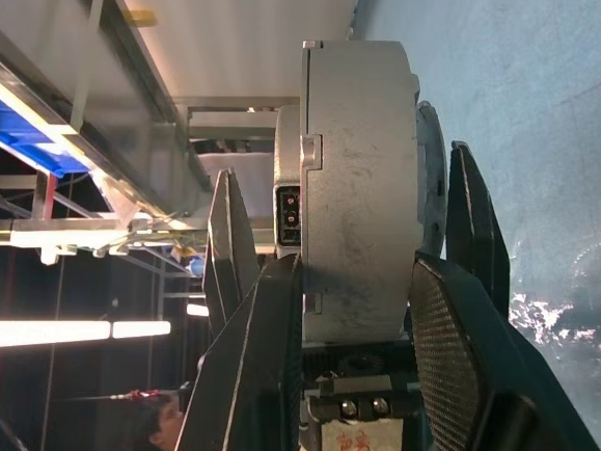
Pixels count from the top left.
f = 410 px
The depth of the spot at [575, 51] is 179mm.
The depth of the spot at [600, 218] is 165mm.
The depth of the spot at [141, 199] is 852mm.
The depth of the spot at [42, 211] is 929mm.
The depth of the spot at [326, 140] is 91mm.
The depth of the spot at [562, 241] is 190mm.
